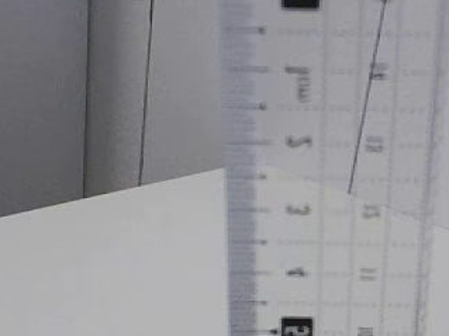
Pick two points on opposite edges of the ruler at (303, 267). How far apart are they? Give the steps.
Real span ≈ 3.1 cm
Endpoints: (228, 267), (428, 267)
Span in pixels = 428 - 228 = 200 px
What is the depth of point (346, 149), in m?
0.10
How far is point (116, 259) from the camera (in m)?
0.67
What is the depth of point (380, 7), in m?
0.09
